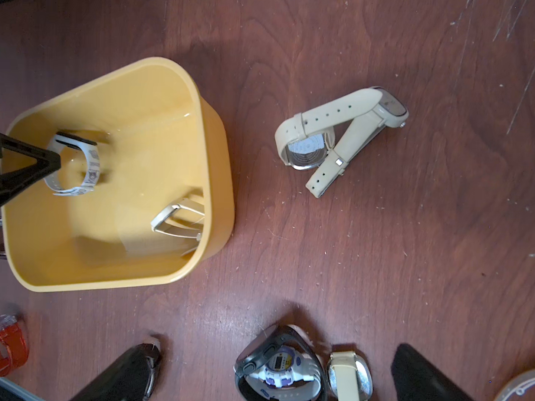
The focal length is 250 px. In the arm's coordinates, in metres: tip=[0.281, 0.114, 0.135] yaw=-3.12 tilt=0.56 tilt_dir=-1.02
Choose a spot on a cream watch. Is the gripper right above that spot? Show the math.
Cream watch: pixel (361, 134)
Spot straight below the gripper: (318, 284)
Error right in the picture ~ 0.034 m
Error up in the picture ~ 0.110 m
Picture right, in the arm's axes = (cos(yaw), sin(yaw)) = (cos(-3.12), sin(-3.12)) = (-1.000, -0.022)
Picture up, in the arm's axes = (-sin(yaw), cos(yaw)) = (0.022, -1.000)
Move = error right * picture right + error up * picture up = 0.034 * (-1.000, -0.022) + 0.110 * (0.022, -1.000) = (-0.032, -0.111) m
New position = tip + move = (0.281, 0.114) + (-0.032, -0.111) = (0.249, 0.003) m
Distance to move = sqrt((-0.032)**2 + (-0.111)**2) = 0.116 m
Lined up (within 0.02 m)? 0.116 >= 0.02, so no
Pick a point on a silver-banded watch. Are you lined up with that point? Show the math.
Silver-banded watch: pixel (178, 223)
Spot straight below the gripper: (318, 284)
Error right in the picture ~ -0.142 m
Error up in the picture ~ 0.048 m
Picture right, in the arm's axes = (cos(yaw), sin(yaw)) = (cos(-3.12), sin(-3.12)) = (-1.000, -0.022)
Picture up, in the arm's axes = (-sin(yaw), cos(yaw)) = (0.022, -1.000)
Move = error right * picture right + error up * picture up = -0.142 * (-1.000, -0.022) + 0.048 * (0.022, -1.000) = (0.143, -0.045) m
New position = tip + move = (0.281, 0.114) + (0.143, -0.045) = (0.424, 0.069) m
Distance to move = sqrt(0.143**2 + (-0.045)**2) = 0.150 m
Lined up (within 0.02 m)? 0.150 >= 0.02, so no
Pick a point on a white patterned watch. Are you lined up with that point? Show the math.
White patterned watch: pixel (82, 166)
Spot straight below the gripper: (318, 284)
Error right in the picture ~ -0.269 m
Error up in the picture ~ 0.110 m
Picture right, in the arm's axes = (cos(yaw), sin(yaw)) = (cos(-3.12), sin(-3.12)) = (-1.000, -0.022)
Picture up, in the arm's axes = (-sin(yaw), cos(yaw)) = (0.022, -1.000)
Move = error right * picture right + error up * picture up = -0.269 * (-1.000, -0.022) + 0.110 * (0.022, -1.000) = (0.271, -0.104) m
New position = tip + move = (0.281, 0.114) + (0.271, -0.104) = (0.552, 0.010) m
Distance to move = sqrt(0.271**2 + (-0.104)**2) = 0.290 m
Lined up (within 0.02 m)? 0.290 >= 0.02, so no
